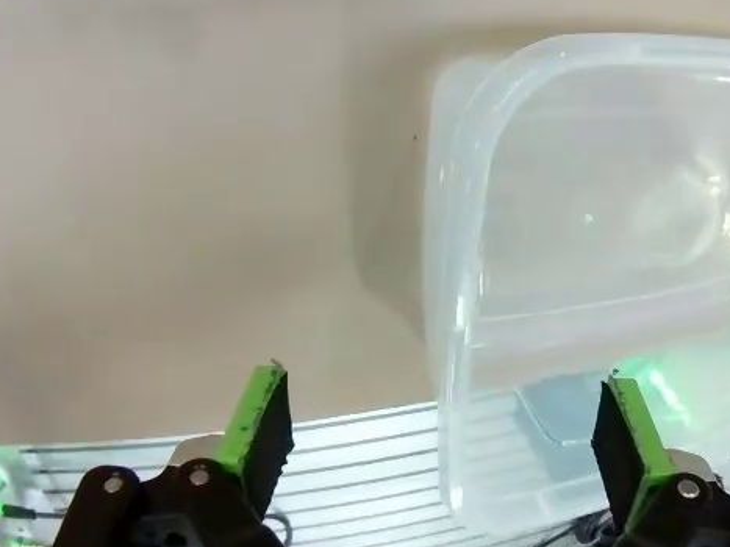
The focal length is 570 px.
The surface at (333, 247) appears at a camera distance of 26.2 cm.
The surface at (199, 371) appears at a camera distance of 28.2 cm.
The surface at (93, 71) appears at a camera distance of 20.3 cm.
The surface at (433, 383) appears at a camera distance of 31.4 cm.
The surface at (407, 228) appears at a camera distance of 26.4 cm.
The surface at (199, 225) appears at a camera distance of 24.5 cm.
